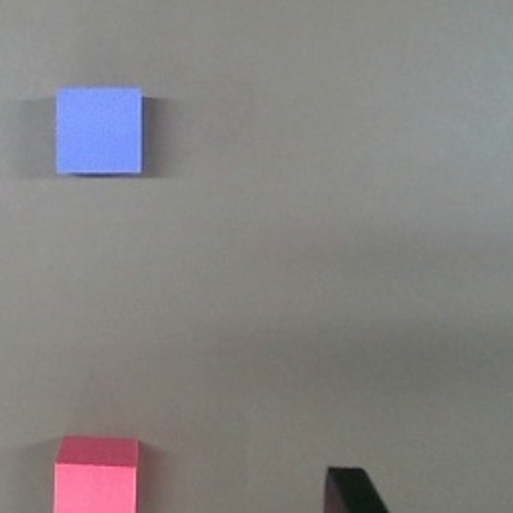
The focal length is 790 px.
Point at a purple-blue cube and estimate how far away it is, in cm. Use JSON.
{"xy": [98, 120], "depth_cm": 55.9}
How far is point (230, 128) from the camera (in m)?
0.62
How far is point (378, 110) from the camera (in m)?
0.62
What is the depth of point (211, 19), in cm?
61.4
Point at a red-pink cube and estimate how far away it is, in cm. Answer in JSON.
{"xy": [92, 465], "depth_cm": 58.0}
